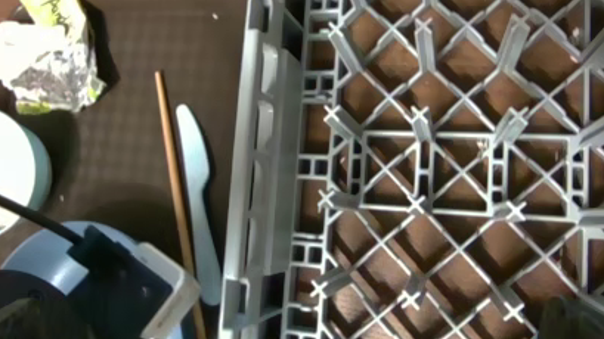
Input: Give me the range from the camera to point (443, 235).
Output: Maybe 34.6 cm.
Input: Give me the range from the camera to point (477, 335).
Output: Maybe 33.4 cm.
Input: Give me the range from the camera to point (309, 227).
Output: Maybe 37.6 cm.
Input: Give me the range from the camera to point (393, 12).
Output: Maybe 37.7 cm.
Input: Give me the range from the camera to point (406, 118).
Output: Maybe 35.7 cm.
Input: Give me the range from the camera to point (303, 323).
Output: Maybe 36.8 cm.
